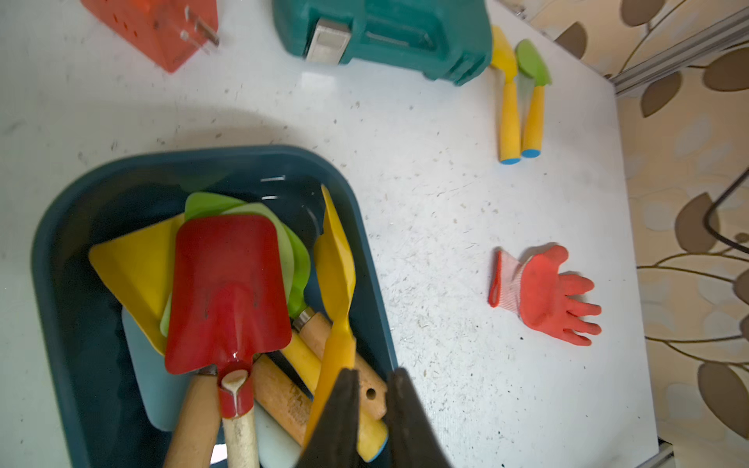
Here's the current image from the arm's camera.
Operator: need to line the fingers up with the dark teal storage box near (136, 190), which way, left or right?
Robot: Left.
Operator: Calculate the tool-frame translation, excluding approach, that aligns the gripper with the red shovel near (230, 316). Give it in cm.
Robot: 8.7 cm left, 2.5 cm down.
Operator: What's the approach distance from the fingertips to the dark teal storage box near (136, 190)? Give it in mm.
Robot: 87 mm.
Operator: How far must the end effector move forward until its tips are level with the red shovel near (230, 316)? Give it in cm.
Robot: 5.7 cm.
